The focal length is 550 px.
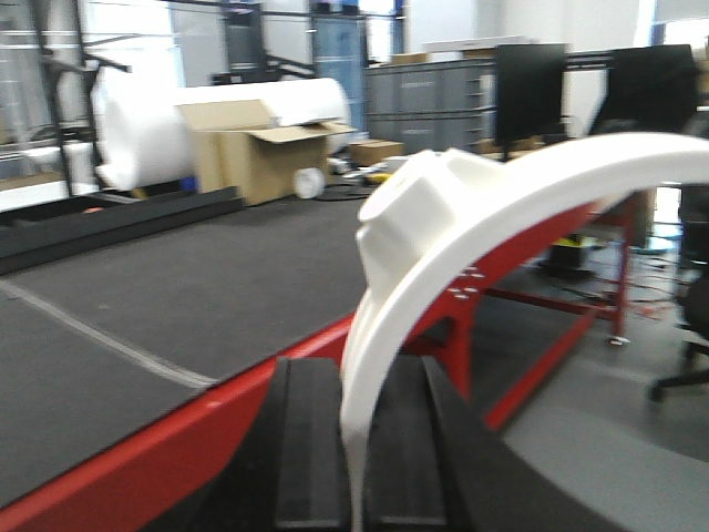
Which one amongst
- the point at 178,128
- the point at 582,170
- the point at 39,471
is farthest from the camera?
the point at 178,128

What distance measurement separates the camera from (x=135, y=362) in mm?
853

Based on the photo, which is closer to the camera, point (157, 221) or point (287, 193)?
point (157, 221)

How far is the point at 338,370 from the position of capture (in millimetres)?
113

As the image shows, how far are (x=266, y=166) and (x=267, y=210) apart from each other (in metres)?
0.146

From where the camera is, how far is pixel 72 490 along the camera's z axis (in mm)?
594

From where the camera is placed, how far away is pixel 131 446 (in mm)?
661

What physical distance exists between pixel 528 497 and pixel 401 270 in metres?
0.045

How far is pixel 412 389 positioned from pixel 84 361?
89.3 centimetres

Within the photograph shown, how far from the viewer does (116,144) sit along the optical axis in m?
1.971

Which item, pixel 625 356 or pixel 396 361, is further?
pixel 625 356

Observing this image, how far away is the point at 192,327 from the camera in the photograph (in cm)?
96.3

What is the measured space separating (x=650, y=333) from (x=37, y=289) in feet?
7.868

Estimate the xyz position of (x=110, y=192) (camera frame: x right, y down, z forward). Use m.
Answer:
(-0.990, -0.229, 2.256)

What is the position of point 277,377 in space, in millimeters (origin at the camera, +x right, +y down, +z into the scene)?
(-15, 26, 110)

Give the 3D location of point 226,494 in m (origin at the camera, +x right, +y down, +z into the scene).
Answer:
(-0.018, 0.034, 0.077)

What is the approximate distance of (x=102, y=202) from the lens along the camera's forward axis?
81.13 inches

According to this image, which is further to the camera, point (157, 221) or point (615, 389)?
point (615, 389)

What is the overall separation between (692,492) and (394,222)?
6.263ft

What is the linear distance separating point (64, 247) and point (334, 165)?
41.26 inches

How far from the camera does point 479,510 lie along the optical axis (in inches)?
2.67

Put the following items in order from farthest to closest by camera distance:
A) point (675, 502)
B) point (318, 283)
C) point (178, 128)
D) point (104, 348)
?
point (178, 128)
point (675, 502)
point (318, 283)
point (104, 348)

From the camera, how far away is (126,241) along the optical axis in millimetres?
1552
